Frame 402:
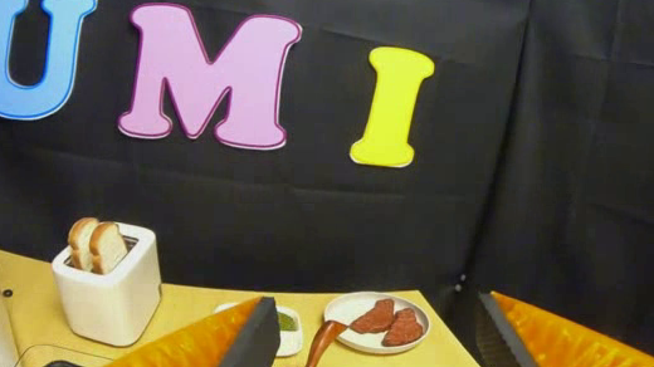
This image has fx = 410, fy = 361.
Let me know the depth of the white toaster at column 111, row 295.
roughly 20.4 inches
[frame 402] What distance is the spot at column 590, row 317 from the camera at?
roughly 28.1 inches
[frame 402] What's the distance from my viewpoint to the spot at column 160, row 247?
roughly 33.8 inches
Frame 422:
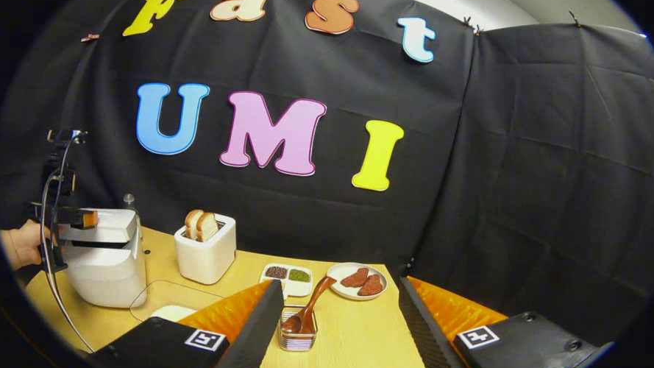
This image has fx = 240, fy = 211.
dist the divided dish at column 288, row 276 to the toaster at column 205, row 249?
roughly 11.0 inches
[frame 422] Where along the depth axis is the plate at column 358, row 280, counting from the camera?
roughly 27.1 inches
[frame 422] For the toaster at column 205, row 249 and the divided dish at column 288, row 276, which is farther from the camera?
the divided dish
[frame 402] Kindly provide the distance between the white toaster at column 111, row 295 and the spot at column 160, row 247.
roughly 13.6 inches
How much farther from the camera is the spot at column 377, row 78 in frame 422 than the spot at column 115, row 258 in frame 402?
9.2 inches
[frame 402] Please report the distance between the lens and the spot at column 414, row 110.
roughly 35.0 inches
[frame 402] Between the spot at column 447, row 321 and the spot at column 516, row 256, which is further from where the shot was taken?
the spot at column 447, row 321
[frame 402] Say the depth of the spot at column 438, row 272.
roughly 41.3 inches
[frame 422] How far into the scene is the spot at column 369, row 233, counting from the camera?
roughly 37.6 inches
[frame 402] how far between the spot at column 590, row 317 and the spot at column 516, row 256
roughly 10.9 inches
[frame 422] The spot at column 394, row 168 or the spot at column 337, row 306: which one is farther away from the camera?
the spot at column 394, row 168
